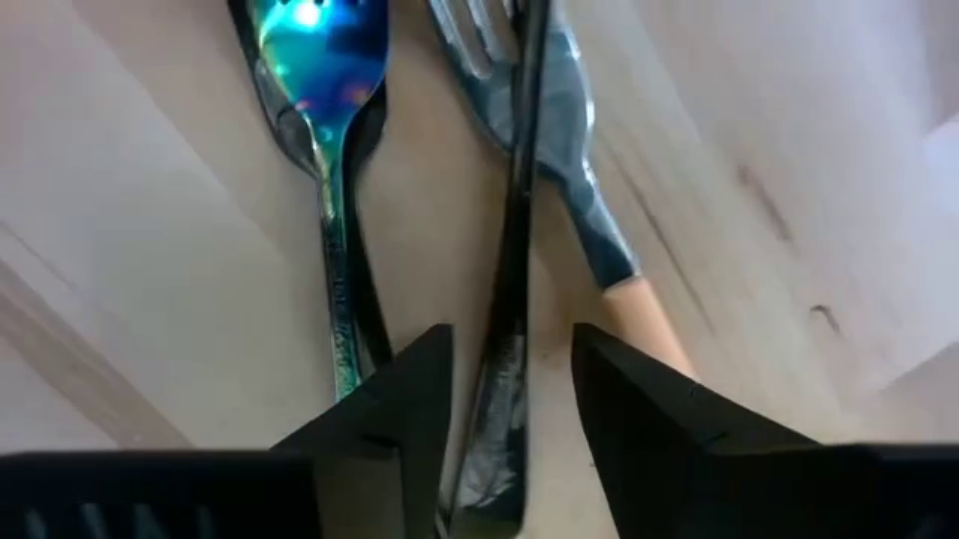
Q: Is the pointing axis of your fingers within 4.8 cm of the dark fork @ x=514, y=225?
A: Yes
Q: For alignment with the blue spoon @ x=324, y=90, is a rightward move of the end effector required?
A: No
